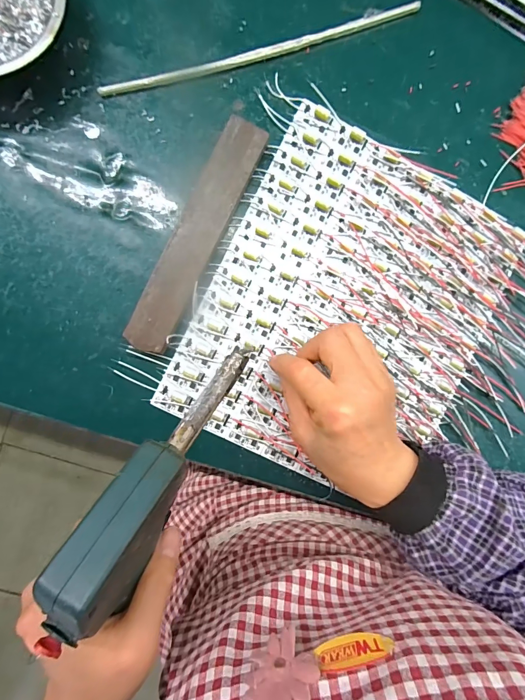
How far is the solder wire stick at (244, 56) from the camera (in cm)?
28.8
